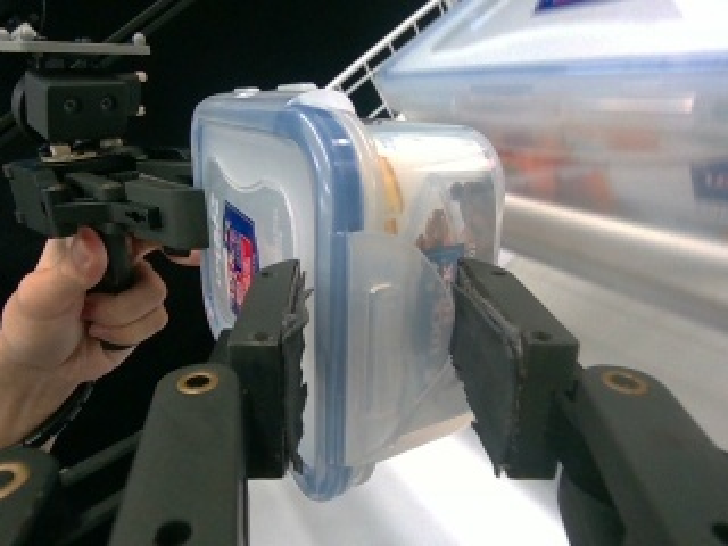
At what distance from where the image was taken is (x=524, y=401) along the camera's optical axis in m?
0.076

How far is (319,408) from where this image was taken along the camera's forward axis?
0.331 ft

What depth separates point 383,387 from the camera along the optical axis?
10.5cm

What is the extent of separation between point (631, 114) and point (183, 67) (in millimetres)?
1099

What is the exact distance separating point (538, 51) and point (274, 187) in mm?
98

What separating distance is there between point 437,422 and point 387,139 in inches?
2.77

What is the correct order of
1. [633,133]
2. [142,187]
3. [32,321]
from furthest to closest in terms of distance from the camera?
1. [32,321]
2. [142,187]
3. [633,133]

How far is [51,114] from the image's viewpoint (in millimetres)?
220

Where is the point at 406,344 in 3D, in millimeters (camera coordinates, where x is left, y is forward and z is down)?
(-9, 105, 15)

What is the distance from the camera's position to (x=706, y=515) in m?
0.049

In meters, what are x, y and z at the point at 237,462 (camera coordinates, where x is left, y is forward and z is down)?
(0.014, 0.053, 0.021)

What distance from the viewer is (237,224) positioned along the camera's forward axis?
16.5cm

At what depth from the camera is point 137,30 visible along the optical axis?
961 mm

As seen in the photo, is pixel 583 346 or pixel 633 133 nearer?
pixel 633 133

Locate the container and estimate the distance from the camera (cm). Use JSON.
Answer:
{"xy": [344, 228], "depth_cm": 9.1}

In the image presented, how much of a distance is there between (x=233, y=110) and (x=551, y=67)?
0.316 feet

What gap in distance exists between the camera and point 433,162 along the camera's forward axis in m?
0.105

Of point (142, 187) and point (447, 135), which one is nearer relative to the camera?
point (447, 135)
